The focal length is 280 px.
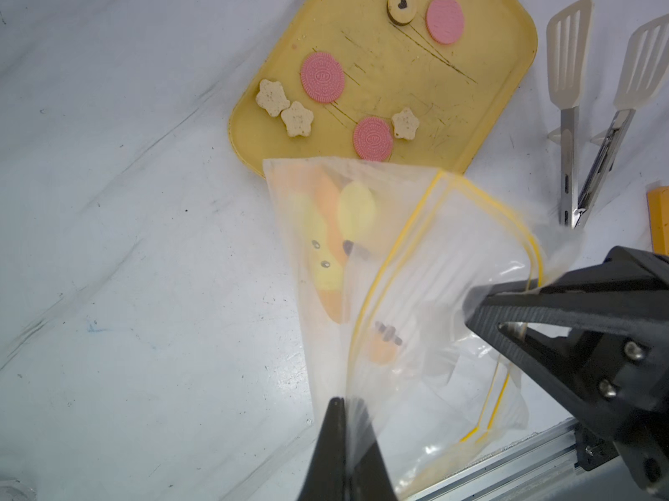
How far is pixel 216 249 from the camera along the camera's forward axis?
270mm

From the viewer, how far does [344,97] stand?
0.918 feet

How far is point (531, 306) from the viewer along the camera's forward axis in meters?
0.13

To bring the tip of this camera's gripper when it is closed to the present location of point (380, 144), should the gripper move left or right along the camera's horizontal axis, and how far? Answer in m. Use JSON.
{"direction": "right", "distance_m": 0.046}

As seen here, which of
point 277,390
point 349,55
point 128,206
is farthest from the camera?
point 277,390

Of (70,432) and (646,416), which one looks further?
(70,432)

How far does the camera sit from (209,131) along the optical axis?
258 mm

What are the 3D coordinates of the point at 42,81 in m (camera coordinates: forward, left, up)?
(0.229, 0.233, 0.126)

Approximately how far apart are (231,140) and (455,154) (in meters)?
0.23

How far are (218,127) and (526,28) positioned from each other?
351 mm

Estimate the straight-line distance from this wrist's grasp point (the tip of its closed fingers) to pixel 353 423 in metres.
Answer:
0.02

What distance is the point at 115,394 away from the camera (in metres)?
0.26

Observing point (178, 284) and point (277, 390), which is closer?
point (178, 284)

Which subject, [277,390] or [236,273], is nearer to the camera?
[236,273]

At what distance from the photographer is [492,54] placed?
310 millimetres

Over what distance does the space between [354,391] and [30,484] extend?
35.8 centimetres

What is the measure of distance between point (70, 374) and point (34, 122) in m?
0.20

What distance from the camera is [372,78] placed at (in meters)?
0.28

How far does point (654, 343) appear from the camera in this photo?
4.29 inches

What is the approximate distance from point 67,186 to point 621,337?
1.240 feet

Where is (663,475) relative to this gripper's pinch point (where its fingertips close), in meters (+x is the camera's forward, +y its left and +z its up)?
(0.013, -0.129, -0.034)

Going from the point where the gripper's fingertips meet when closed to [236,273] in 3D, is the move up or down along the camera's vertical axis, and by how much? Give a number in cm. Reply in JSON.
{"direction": "up", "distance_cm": 2.9}

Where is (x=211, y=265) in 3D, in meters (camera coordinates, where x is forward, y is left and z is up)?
(0.270, 0.117, -0.014)

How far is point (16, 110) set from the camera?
8.97 inches

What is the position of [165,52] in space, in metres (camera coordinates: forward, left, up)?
(0.244, 0.145, 0.159)

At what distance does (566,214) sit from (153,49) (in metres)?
0.47

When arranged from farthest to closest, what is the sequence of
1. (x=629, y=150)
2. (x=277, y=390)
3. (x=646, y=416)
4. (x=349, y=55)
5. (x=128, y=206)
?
(x=629, y=150) > (x=277, y=390) > (x=349, y=55) > (x=128, y=206) > (x=646, y=416)
